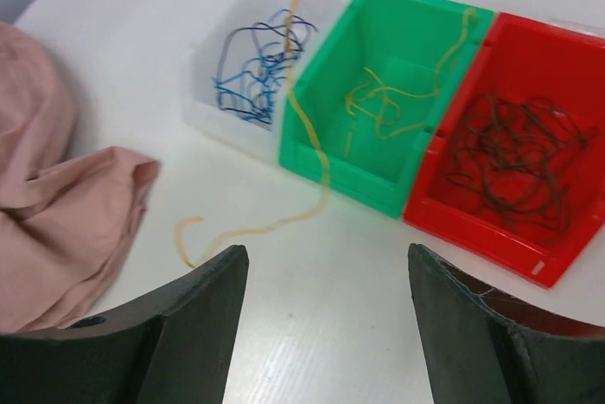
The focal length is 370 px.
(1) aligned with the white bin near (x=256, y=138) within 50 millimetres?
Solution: no
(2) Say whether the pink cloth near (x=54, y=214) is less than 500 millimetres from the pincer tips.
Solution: yes
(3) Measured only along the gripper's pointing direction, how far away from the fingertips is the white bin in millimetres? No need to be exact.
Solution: 184
